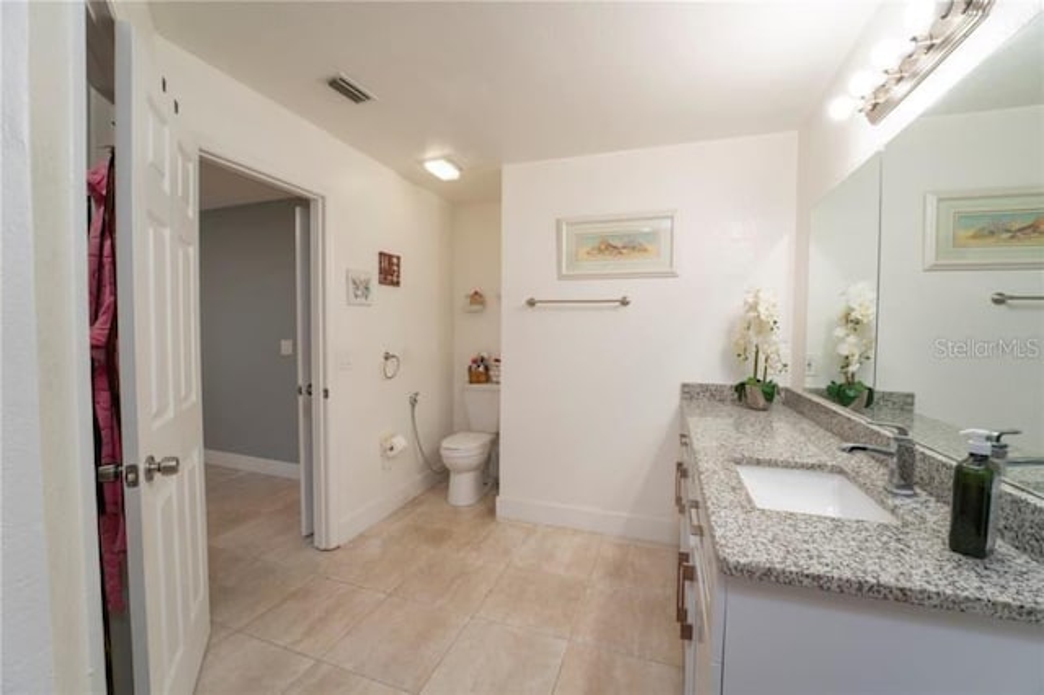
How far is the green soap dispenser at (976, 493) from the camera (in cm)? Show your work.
Endpoints: (979, 429), (970, 557)
Physical span ≈ 22.2 cm
Apparent span = √((979 − 970)² + (557 − 429)²) = 128 px
Focal length ≈ 410 px
Distance from the camera = focal length × physical span / apparent span = 410 × 22.2 / 128 = 71.1 cm
